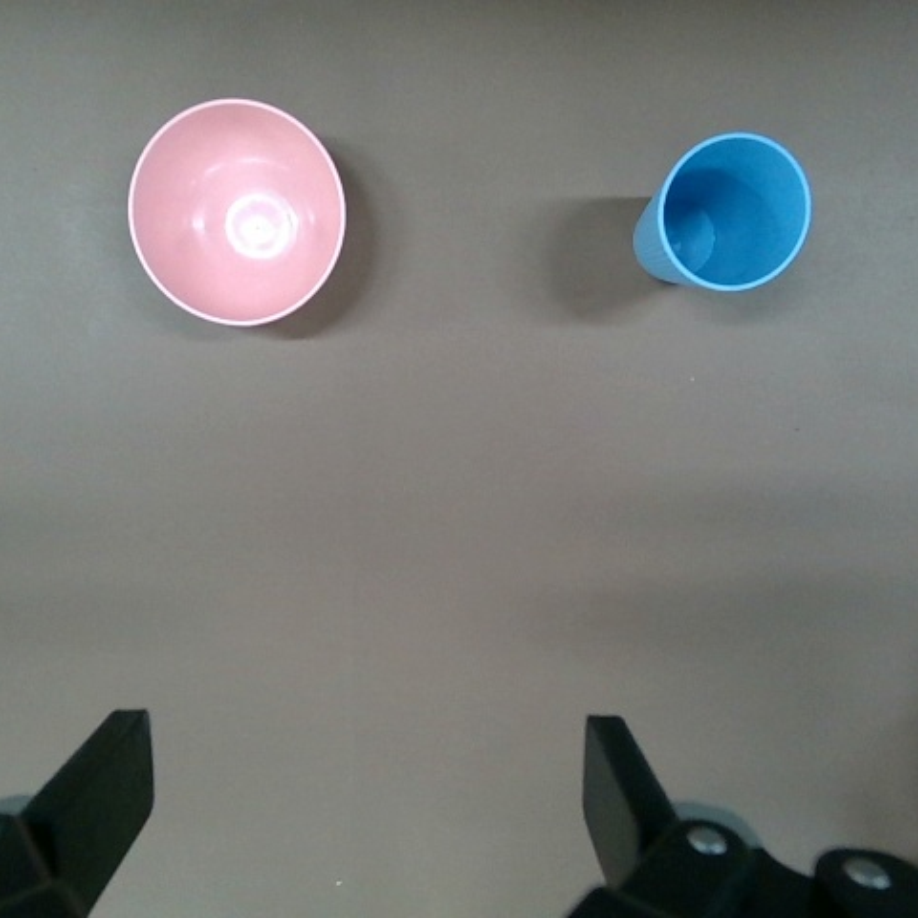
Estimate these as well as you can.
<question>For grasp planning: is the width of the pink bowl located at (238, 205) more than 8 cm?</question>
<answer>yes</answer>
<question>Toward the blue cup located at (727, 224), how far does the pink bowl located at (238, 205) need to go in each camera direction: left/right, up/down, forward/back?</question>
<answer>right: 32.4 cm, down: 2.0 cm, back: 2.4 cm</answer>
